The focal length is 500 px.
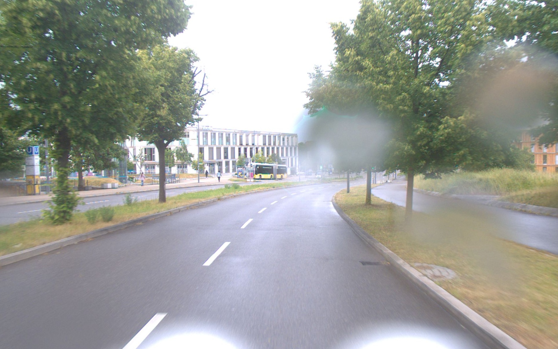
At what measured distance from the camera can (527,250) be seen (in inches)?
350

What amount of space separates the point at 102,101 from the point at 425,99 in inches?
331

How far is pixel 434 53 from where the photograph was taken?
11461mm

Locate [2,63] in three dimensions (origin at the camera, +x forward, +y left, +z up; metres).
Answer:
(11.88, 6.44, 2.47)

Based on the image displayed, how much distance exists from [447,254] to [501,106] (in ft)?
14.2

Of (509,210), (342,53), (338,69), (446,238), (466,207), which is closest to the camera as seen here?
(446,238)

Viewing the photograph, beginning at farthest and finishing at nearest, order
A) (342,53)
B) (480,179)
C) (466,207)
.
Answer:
(480,179) → (466,207) → (342,53)

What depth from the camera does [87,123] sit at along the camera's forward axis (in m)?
13.0

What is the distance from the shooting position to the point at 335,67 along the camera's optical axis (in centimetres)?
1495

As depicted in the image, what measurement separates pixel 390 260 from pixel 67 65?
8716 millimetres

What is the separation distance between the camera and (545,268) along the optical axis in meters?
7.34

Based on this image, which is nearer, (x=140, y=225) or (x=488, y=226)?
(x=488, y=226)

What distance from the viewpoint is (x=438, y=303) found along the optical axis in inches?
237

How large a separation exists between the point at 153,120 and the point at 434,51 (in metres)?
13.0

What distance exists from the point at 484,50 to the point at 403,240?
14.3ft

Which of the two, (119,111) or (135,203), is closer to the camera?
(119,111)

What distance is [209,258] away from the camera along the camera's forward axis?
9.31m

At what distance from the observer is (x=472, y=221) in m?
14.4

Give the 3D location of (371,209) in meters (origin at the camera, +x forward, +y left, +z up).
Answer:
(20.44, -3.78, -1.38)

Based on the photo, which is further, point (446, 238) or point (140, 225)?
point (140, 225)

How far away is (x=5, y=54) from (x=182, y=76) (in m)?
10.8

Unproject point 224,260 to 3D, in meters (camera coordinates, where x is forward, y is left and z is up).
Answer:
(9.16, 0.98, -1.48)

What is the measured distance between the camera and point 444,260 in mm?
8496
